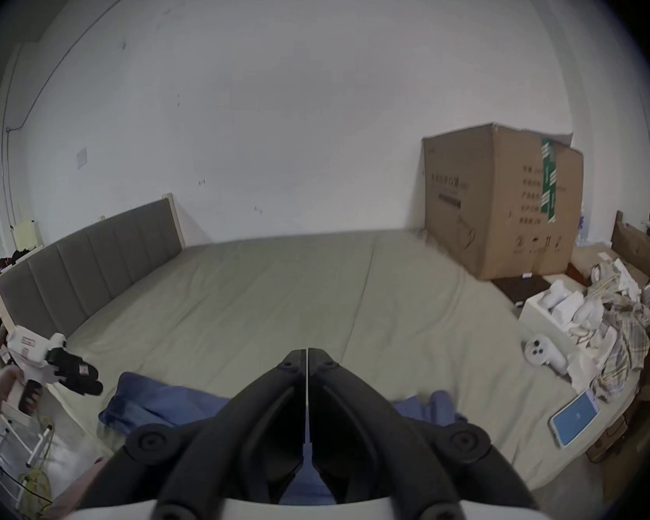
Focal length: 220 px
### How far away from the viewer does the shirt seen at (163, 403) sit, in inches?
11.3

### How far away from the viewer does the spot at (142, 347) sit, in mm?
436

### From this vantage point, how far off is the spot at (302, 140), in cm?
103.1

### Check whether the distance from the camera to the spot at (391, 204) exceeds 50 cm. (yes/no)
yes

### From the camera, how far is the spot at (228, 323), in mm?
544

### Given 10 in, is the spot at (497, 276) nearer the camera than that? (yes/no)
no

